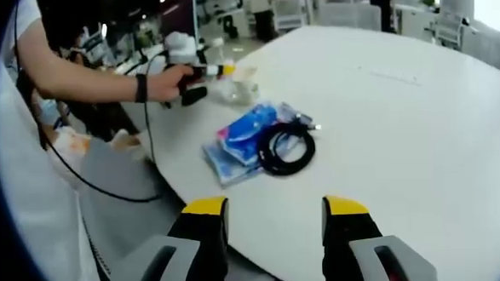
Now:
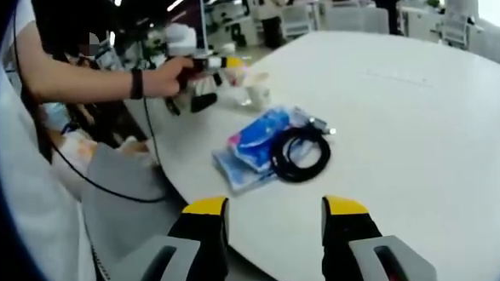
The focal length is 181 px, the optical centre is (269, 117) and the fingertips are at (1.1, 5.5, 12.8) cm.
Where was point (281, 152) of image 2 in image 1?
[268, 146]
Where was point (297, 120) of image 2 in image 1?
[285, 115]
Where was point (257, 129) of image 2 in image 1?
[245, 124]
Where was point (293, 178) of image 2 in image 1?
[279, 171]
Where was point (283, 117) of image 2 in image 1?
[270, 112]
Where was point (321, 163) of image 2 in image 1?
[306, 157]
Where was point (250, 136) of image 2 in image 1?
[237, 131]
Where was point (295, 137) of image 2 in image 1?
[282, 132]
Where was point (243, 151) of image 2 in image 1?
[231, 145]
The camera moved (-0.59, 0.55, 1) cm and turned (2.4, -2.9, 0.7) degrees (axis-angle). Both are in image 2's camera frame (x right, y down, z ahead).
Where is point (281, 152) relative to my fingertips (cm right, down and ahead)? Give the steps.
Match in image 1: (268, 146)
Lens distortion: small
Corrected for the turn = (268, 146) rotated by (-2.4, 2.9, -0.7) degrees = (278, 154)
Disparity in x = 278 - 281 = -3 px, too small to triangulate
Depth: about 31.1 cm
Right of the camera = (x - centre x) * depth / focal length = (281 - 269) * 31.1 / 181 = 2.1 cm
Down from the camera = (y - centre y) * depth / focal length = (152 - 117) * 31.1 / 181 = 6.0 cm
Offset = (right, down, depth) - fingertips = (2.1, 6.0, 31.1) - (1.1, 5.5, 12.8) = (1.0, 0.5, 18.3) cm
Between the fingers? no
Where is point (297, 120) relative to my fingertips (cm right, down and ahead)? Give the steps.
Match in image 1: (285, 115)
Lens distortion: small
Corrected for the turn = (285, 115) rotated by (-2.4, 2.9, -0.7) degrees = (294, 122)
Disparity in x = 294 - 297 = -3 px, too small to triangulate
Depth: about 37.4 cm
Right of the camera = (x - centre x) * depth / focal length = (297 - 269) * 37.4 / 181 = 5.8 cm
Down from the camera = (y - centre y) * depth / focal length = (120 - 117) * 37.4 / 181 = 0.6 cm
Offset = (right, down, depth) - fingertips = (5.8, 0.6, 37.4) - (1.1, 5.5, 12.8) = (4.7, -4.9, 24.6) cm
Between the fingers? no
